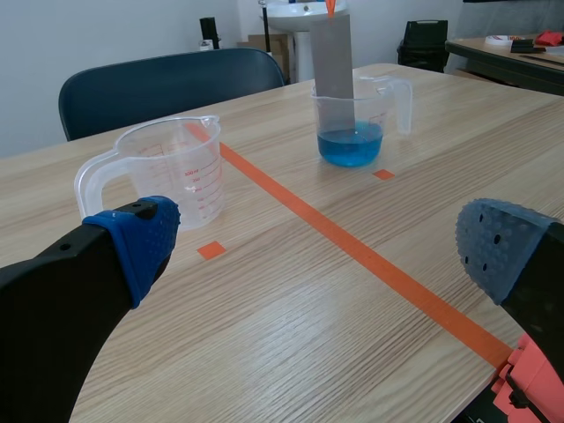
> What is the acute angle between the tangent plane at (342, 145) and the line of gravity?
5 deg
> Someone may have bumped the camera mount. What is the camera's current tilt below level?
34 deg
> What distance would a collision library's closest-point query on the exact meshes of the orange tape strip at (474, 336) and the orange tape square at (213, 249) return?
0.083 meters
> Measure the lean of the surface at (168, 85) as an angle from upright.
30 deg
